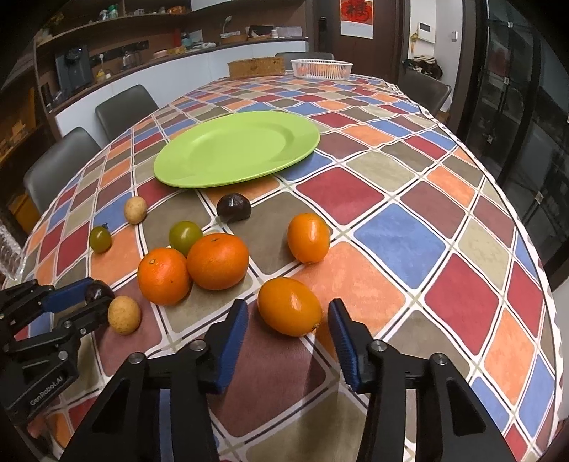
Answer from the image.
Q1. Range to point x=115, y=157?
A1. 34 cm.

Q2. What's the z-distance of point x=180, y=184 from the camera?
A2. 19 cm.

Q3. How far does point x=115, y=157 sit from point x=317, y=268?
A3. 48 cm.

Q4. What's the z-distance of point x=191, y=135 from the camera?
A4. 29 cm.

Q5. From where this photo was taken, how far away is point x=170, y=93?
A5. 110 cm.

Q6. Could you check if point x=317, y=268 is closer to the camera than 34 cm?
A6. Yep.

